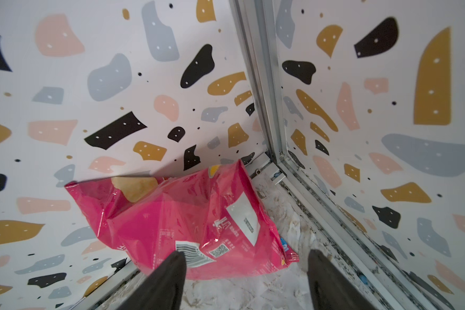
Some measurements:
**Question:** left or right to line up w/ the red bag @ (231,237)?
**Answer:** left

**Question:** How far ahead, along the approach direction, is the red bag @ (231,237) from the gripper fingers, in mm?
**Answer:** approximately 45 mm

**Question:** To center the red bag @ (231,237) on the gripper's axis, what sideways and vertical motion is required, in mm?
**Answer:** left 14 mm, then down 37 mm

